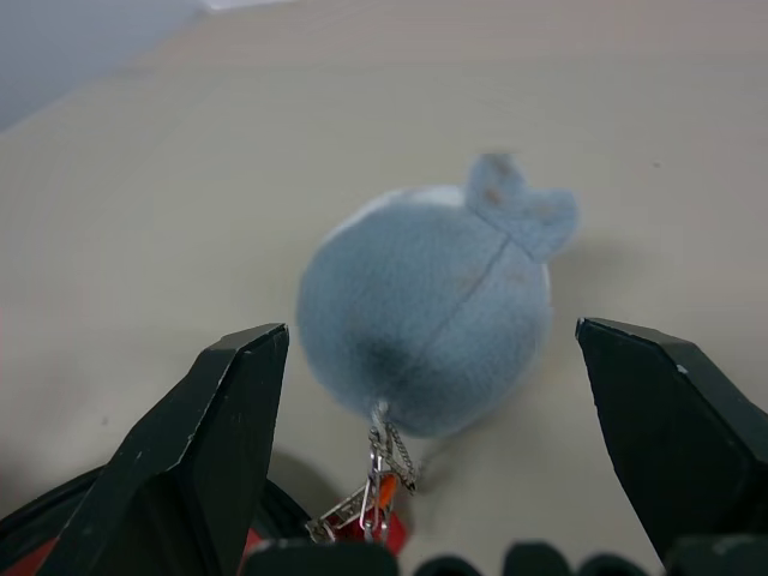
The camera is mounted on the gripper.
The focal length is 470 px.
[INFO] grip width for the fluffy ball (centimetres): 7.0
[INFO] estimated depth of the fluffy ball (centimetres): 12.3
